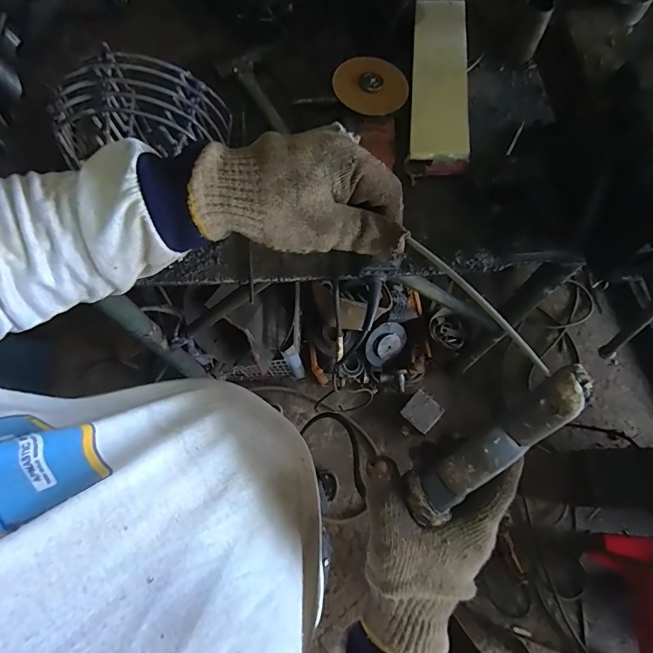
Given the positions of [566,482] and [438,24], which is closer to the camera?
[438,24]

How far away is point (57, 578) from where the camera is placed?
0.178 metres

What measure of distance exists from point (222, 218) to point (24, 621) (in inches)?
8.38

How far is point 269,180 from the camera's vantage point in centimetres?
24.6

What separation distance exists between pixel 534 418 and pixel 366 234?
15.1 centimetres

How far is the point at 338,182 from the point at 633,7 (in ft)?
2.063

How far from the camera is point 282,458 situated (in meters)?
0.352

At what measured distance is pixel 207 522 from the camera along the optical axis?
25.9 cm

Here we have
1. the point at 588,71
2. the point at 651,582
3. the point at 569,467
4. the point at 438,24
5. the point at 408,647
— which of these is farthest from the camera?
the point at 569,467

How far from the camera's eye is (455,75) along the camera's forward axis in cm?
58.3

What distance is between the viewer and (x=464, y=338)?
1.313 m

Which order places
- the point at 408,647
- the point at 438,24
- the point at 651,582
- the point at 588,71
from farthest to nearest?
the point at 651,582 → the point at 438,24 → the point at 588,71 → the point at 408,647

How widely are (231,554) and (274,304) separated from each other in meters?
1.004

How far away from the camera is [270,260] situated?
0.526m

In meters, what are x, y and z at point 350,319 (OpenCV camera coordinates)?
(0.071, -0.023, 1.187)

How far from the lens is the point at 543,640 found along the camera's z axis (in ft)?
3.657

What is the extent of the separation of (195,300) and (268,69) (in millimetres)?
681

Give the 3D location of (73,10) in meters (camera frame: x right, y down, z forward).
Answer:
(-0.399, -0.499, 0.645)

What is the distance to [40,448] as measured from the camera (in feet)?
0.665

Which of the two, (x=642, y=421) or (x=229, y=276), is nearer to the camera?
(x=229, y=276)

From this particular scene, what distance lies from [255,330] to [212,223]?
899 mm

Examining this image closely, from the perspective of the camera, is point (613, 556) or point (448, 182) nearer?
point (448, 182)

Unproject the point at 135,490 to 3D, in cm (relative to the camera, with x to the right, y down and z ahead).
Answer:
(-10.6, 9.1, 23.1)
